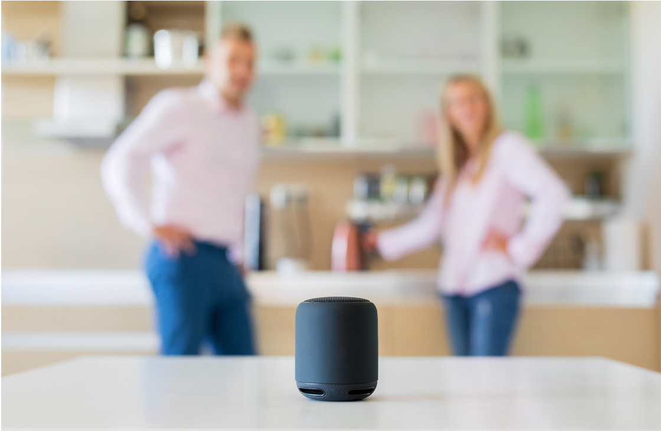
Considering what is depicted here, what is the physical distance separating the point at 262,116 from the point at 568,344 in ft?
5.33

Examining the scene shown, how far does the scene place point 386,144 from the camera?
8.65ft

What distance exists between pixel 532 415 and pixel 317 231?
2.37 metres

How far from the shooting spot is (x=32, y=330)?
2316 mm

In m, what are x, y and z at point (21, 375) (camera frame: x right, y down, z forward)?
(-0.42, 0.22, 0.81)

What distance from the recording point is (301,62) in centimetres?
272

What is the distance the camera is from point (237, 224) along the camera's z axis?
1.72 metres

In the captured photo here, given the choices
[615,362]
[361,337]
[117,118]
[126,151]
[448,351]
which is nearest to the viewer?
[361,337]

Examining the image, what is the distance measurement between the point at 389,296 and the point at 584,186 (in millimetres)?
1268

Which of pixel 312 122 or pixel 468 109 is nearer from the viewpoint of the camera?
pixel 468 109

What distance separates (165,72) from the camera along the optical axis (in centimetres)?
271

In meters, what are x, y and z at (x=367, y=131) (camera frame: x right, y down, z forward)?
(0.17, -0.39, 2.72)

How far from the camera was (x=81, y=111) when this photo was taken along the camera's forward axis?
2.70 m

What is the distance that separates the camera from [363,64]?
269 cm

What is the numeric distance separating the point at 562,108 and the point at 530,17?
0.44 metres

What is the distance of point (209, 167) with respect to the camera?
1699 mm

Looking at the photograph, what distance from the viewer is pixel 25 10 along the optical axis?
2982 millimetres

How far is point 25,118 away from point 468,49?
86.9 inches

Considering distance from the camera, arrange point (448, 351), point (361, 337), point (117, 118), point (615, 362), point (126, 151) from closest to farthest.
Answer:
point (361, 337), point (615, 362), point (126, 151), point (448, 351), point (117, 118)

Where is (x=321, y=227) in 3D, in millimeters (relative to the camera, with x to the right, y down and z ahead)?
(-46, 62, 2938)

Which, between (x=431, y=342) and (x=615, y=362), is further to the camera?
(x=431, y=342)

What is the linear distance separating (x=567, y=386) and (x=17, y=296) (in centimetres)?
222

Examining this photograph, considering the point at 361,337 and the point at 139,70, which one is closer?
the point at 361,337
